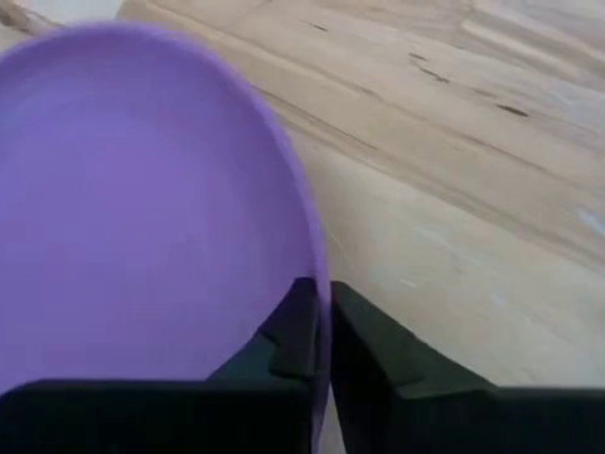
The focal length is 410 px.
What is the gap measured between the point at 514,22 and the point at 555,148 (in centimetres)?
4.2

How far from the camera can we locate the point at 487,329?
0.12 metres

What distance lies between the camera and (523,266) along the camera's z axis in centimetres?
11.6

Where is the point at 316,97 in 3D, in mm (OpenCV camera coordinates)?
(5, -44, 142)

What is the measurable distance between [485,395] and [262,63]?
0.458ft

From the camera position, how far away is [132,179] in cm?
14.2

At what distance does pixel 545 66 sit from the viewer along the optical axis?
0.13m

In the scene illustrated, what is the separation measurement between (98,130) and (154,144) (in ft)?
0.08

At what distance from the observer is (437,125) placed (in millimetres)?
130

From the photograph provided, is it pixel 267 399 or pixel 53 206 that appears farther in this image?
pixel 53 206

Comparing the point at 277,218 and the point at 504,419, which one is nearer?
the point at 504,419

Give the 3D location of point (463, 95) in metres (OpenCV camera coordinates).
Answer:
(0.049, -0.040, 0.130)

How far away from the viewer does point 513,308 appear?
0.11 metres

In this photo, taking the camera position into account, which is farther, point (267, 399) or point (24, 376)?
point (24, 376)

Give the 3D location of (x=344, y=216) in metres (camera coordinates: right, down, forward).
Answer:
(0.013, -0.003, 0.131)

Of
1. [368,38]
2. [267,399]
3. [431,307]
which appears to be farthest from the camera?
[368,38]

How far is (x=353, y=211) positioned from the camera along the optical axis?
0.428ft

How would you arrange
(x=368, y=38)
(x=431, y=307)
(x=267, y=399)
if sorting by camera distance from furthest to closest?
(x=368, y=38), (x=431, y=307), (x=267, y=399)

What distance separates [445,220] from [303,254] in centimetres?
4.4

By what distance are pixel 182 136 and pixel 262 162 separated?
0.03m

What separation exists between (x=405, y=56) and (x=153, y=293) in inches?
4.53

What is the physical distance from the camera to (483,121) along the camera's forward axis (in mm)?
126

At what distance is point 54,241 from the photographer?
146 mm
